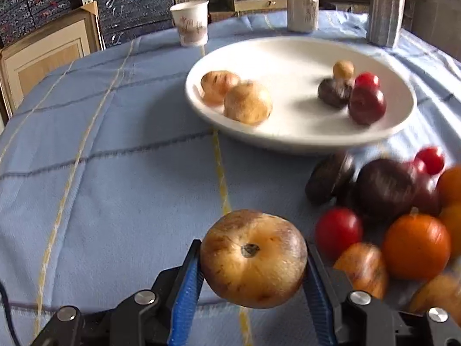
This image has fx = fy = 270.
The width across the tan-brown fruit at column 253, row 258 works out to 42mm.
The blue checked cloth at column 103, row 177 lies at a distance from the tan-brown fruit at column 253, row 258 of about 196mm.
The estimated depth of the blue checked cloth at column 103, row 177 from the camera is 230mm.
